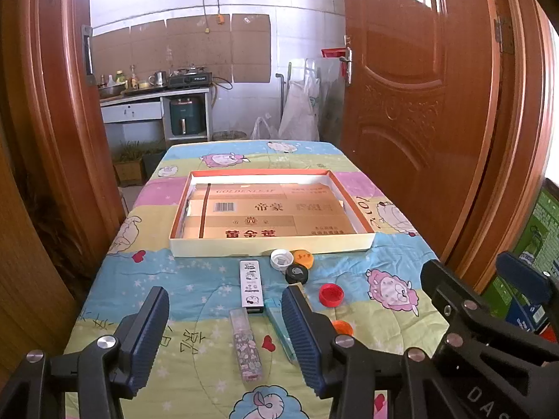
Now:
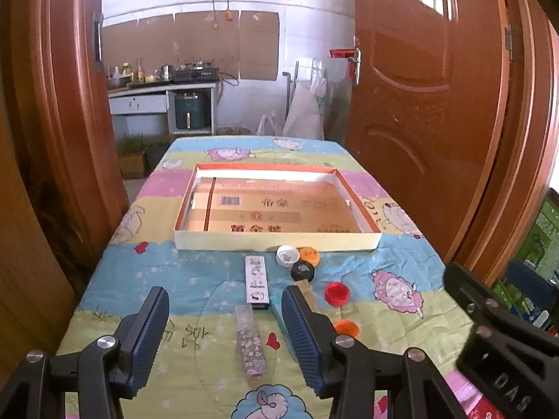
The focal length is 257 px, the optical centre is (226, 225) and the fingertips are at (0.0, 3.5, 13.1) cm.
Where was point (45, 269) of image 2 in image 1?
[44, 277]
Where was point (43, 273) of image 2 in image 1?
[43, 281]
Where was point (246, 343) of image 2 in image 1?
[242, 346]
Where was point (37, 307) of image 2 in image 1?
[38, 314]
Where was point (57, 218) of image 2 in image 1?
[55, 228]
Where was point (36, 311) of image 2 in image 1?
[37, 318]
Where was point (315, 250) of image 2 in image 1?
[309, 253]
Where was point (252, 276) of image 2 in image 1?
[247, 280]
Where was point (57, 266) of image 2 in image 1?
[57, 275]
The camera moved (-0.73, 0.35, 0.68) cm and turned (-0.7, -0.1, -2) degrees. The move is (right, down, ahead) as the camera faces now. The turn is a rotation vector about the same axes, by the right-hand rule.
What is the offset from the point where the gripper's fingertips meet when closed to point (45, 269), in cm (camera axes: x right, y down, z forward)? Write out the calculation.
Match in image 1: (44, 277)
Lens distortion: too large to triangulate
Estimated depth ≈ 23.3 cm
Right of the camera ≈ -20.4 cm
Down from the camera ≈ 5.0 cm
Offset = (right, down, depth) - fingertips = (-20.4, 5.0, 23.3) - (0.0, 3.5, 13.1) = (-20.4, 1.5, 10.2) cm
Is that point where the fingertips would close? no
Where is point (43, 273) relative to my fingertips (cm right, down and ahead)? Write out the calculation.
Match in image 1: (43, 281)
Lens distortion: too large to triangulate
Estimated depth ≈ 23.0 cm
Right of the camera ≈ -20.5 cm
Down from the camera ≈ 5.4 cm
Offset = (right, down, depth) - fingertips = (-20.5, 5.4, 23.0) - (0.0, 3.5, 13.1) = (-20.5, 1.9, 9.9) cm
Is that point where the fingertips would close? no
